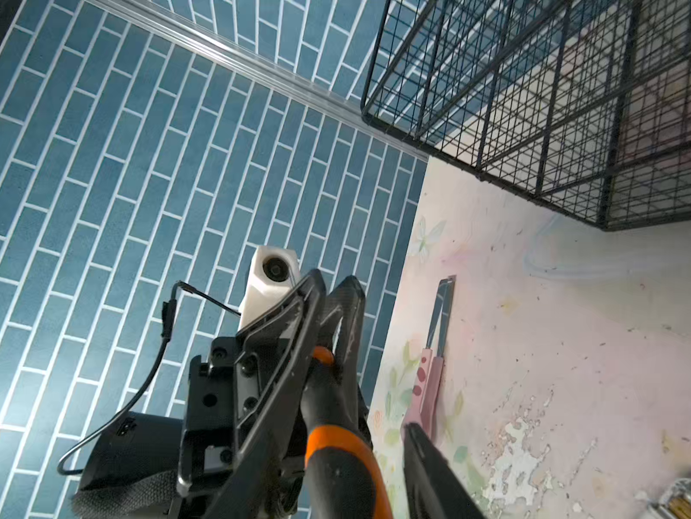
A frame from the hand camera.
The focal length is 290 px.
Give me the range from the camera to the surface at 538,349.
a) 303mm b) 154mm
a
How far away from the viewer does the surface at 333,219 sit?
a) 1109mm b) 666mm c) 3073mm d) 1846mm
b
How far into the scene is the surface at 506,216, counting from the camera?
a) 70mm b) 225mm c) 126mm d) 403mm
d
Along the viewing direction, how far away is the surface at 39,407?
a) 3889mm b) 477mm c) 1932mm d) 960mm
b
